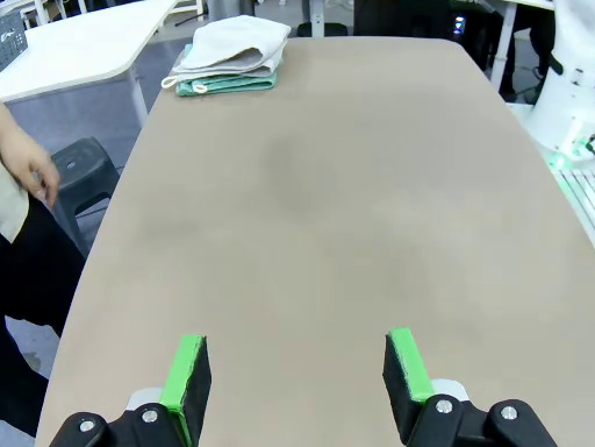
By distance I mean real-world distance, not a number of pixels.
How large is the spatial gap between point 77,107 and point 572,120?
9.084 feet

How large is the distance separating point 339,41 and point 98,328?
28.05 inches

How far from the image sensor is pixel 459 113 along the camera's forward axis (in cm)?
61.8

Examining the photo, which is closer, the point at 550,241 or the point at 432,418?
the point at 432,418

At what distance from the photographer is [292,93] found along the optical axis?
2.201 feet

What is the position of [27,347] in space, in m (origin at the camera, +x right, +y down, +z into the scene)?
(-1.019, 0.459, 1.314)

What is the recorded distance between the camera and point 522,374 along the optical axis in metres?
0.328

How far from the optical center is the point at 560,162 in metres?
0.732

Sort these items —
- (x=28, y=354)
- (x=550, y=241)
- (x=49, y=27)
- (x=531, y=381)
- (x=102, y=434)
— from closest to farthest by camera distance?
(x=102, y=434)
(x=531, y=381)
(x=550, y=241)
(x=49, y=27)
(x=28, y=354)

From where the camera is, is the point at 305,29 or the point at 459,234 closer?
the point at 459,234

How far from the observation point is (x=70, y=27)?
1.119m

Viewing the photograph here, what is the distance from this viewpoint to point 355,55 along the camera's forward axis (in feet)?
2.522

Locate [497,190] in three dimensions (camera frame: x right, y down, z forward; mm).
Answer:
(254, -43, 494)

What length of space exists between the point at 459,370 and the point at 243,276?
22.7 cm

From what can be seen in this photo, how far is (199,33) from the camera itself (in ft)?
2.457

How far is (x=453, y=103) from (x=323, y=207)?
33.0cm

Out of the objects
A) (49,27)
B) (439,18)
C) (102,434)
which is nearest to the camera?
(102,434)

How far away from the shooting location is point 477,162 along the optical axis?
53.5cm

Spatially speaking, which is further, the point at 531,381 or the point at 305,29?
the point at 305,29

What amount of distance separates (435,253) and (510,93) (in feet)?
7.560

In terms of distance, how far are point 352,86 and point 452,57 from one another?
260 millimetres

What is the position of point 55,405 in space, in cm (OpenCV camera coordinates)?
(-22.6, 16.8, 32.2)

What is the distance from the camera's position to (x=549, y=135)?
75.2 cm
